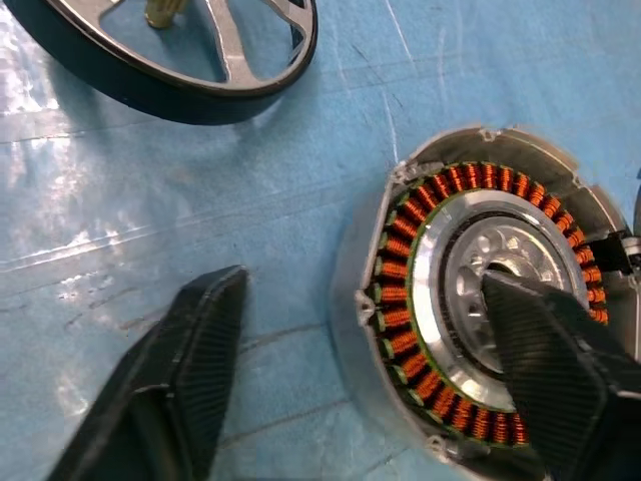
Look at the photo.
Which sits closer to the camera, the spot at pixel (x=119, y=259) or the spot at pixel (x=176, y=372), in this frame? Reply in plain English.
The spot at pixel (x=176, y=372), by the look of it.
Which sits closer to the camera, the motor housing at (x=469, y=311) or the spot at pixel (x=342, y=79), in this frame? Reply in plain English.
The motor housing at (x=469, y=311), by the look of it.
Which sits closer to the camera, the spot at pixel (x=504, y=209) or the spot at pixel (x=577, y=342), in this frame? Reply in plain English.
The spot at pixel (x=577, y=342), by the look of it.
Which sits closer to the camera, the spot at pixel (x=589, y=397) or the spot at pixel (x=521, y=377), in this frame? Reply in plain English.
The spot at pixel (x=589, y=397), by the look of it.
If I drew a straight line from the spot at pixel (x=504, y=209) to the spot at pixel (x=119, y=259), how long would it be, in centimetres? Reply in plain English.
~10.5 cm
